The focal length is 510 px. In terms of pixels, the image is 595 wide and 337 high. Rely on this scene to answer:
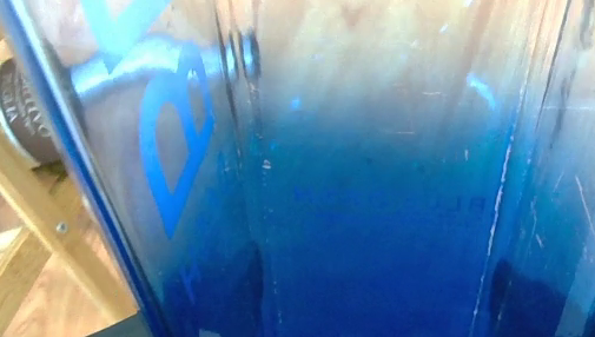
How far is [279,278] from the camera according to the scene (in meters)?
0.069

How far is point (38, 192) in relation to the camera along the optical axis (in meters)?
0.317

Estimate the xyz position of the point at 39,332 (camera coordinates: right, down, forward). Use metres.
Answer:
(-0.194, 0.126, 0.415)

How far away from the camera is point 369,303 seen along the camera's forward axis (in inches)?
2.62

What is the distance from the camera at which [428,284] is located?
65mm

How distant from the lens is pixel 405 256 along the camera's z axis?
0.065 metres

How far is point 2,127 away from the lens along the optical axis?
31.9 centimetres

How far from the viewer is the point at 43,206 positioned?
31.7 cm

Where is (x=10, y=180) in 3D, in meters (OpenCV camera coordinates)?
(-0.153, 0.008, 0.301)

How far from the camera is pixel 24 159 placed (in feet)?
1.063

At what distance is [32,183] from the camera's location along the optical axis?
31.4 centimetres
